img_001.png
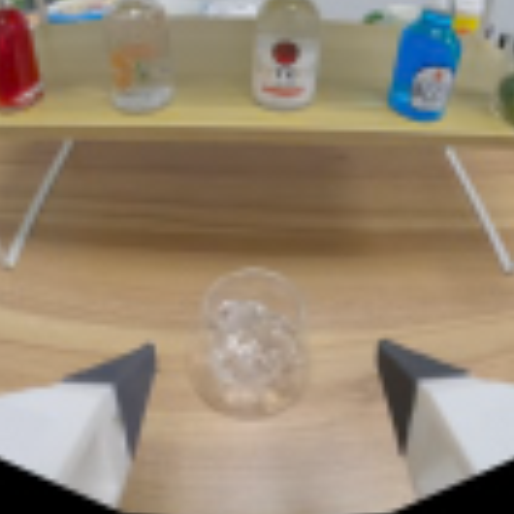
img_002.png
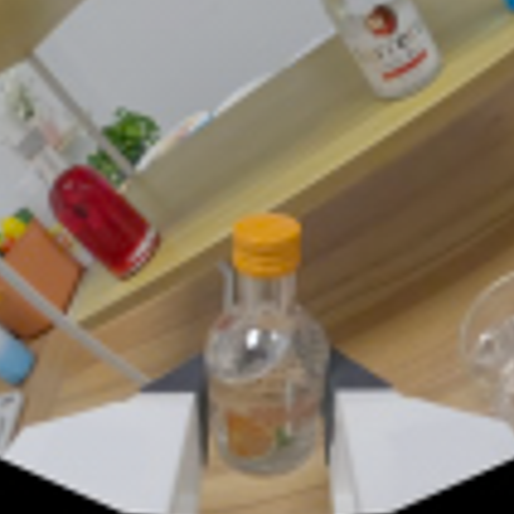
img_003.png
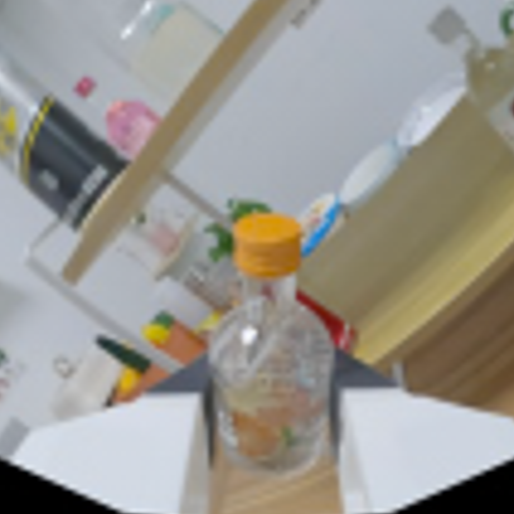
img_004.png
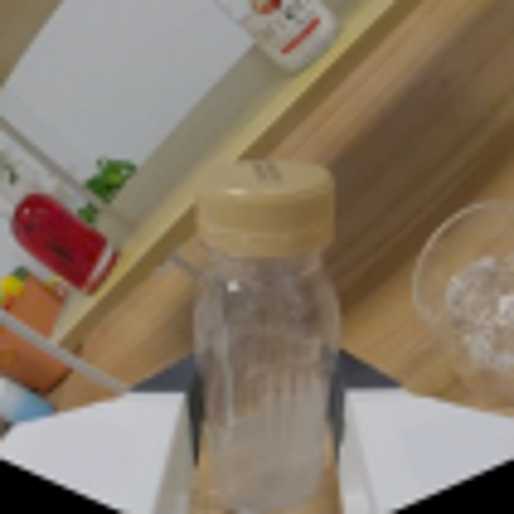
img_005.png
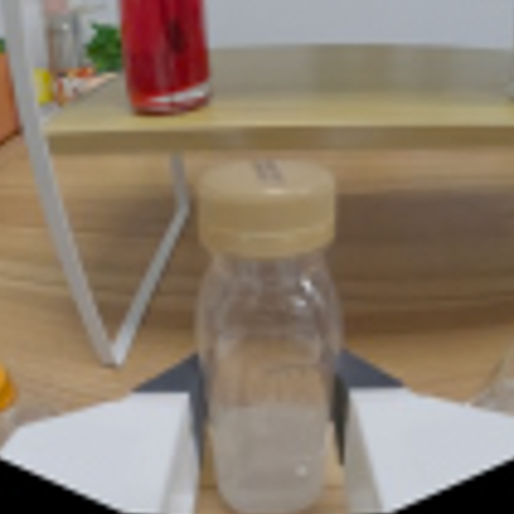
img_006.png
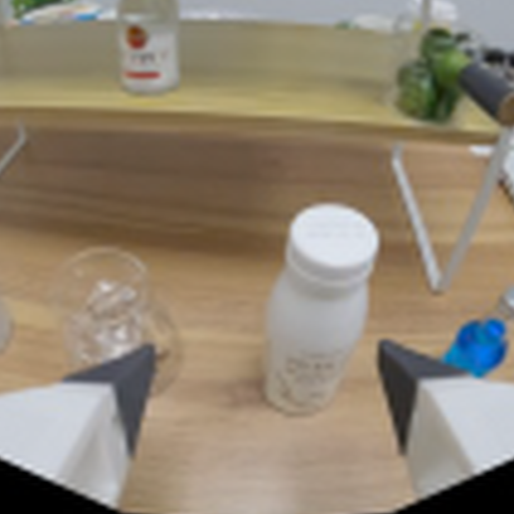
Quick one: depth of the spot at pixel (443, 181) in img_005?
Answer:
Approx. 43.6 centimetres.
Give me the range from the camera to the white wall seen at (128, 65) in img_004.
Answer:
Approx. 180.0 centimetres.
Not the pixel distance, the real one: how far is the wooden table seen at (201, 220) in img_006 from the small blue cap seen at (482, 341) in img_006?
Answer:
Approx. 27.0 centimetres.
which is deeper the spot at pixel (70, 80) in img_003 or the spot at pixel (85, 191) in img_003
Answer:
The spot at pixel (70, 80) in img_003.
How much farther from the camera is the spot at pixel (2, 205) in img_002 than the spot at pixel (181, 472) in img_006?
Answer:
88.9 centimetres.
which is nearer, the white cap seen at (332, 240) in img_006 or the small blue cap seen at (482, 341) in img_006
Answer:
The white cap.
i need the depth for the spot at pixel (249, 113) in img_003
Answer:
Approx. 197.8 centimetres.
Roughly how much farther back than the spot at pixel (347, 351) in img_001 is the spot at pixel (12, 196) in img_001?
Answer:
Approx. 9.1 centimetres.
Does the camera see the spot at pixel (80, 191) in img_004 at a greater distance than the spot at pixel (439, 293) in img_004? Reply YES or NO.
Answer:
YES.
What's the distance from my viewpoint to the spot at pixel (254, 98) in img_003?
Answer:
Approx. 193.8 centimetres.
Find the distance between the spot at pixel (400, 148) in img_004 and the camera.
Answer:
Approx. 37.2 centimetres.
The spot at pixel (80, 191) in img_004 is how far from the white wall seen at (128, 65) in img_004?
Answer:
Approx. 168.0 centimetres.
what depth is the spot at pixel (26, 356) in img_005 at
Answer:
Approx. 26.2 centimetres.
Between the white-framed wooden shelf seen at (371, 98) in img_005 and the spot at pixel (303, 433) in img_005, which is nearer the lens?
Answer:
The spot at pixel (303, 433) in img_005.
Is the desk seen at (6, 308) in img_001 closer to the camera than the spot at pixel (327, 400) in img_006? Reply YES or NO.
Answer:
NO.
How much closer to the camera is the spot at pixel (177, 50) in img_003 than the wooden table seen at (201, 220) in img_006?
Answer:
22.1 centimetres.
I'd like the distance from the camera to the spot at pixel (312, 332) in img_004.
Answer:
Approx. 11.0 centimetres.
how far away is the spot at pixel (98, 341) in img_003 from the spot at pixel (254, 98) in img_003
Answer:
Approx. 157.2 centimetres.
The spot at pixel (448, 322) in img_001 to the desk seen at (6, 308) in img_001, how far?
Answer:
Approx. 37.4 centimetres.
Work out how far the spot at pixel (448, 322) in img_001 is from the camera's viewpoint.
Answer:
Approx. 33.4 centimetres.
